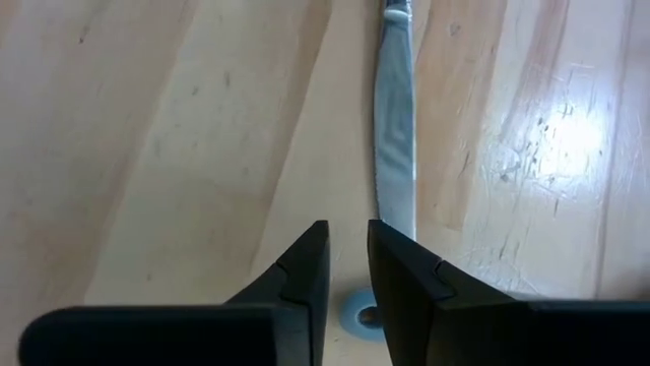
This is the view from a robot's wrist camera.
Gripper pointing at the blade with under 1 cm of offset from its axis? Write 1 for yes and 0 for no.
0
If the gripper moves 1.8 cm in the direction it points, is it still short of the blade, or not? Write 1 for yes and 0 for no.
1
